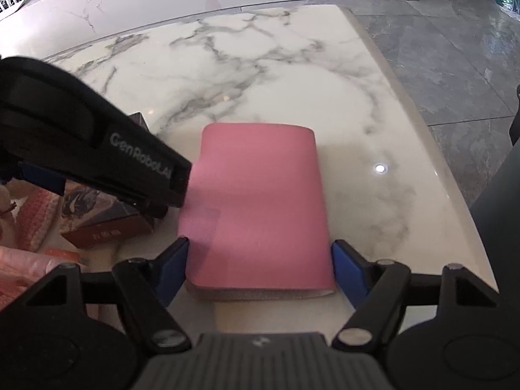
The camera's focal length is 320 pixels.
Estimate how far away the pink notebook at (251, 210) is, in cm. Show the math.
Actual size ≈ 6.7 cm
Opposite edges: (179, 215), (325, 205)
Size in the image = √((325 - 179)² + (215 - 205)²) = 146 px
Distance = focal length × actual size / size in the image = 320 × 6.7 / 146 = 14.7 cm
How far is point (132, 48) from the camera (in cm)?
32.5
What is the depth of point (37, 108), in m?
0.065
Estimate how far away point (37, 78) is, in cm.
6.4
